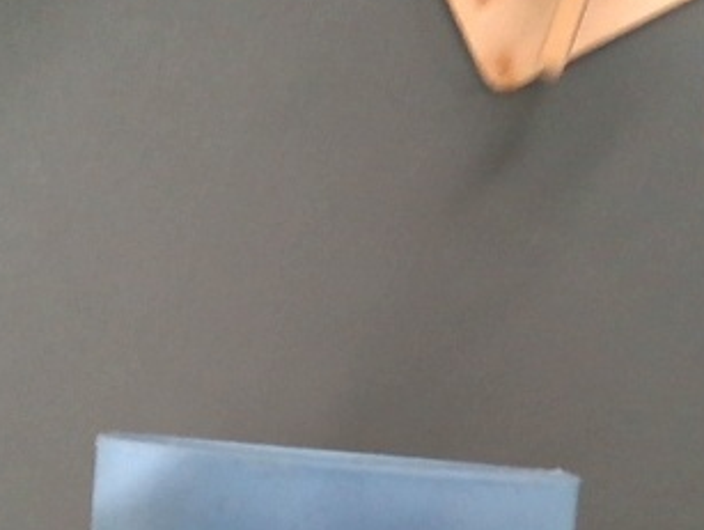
The camera is separated from the spot at pixel (319, 304) by 0.51 metres.
Between the spot at pixel (556, 42) and the spot at pixel (487, 404), the one lying at greater depth is the spot at pixel (487, 404).
The spot at pixel (691, 313) appears at a camera distance of 0.50 metres.
From the look of it, the spot at pixel (134, 267) is 0.51 metres from the camera.
The photo places the spot at pixel (79, 308) at a depth of 0.51 metres.
The spot at pixel (65, 150) appears at a camera distance of 0.49 metres.
The 3D distance between the spot at pixel (65, 150) and the spot at pixel (319, 304) comes to 0.16 metres.
